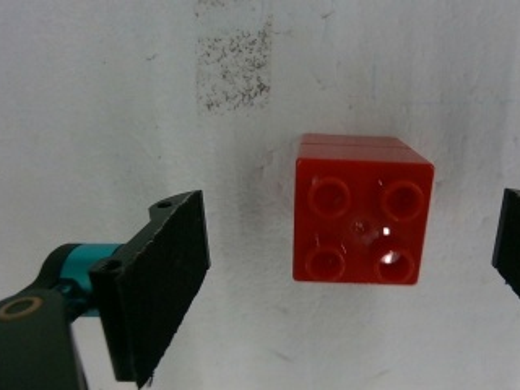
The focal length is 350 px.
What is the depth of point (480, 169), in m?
0.12
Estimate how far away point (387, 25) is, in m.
0.11
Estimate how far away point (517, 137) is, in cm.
11.9
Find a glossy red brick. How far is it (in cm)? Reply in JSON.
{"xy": [363, 213], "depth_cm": 8.2}
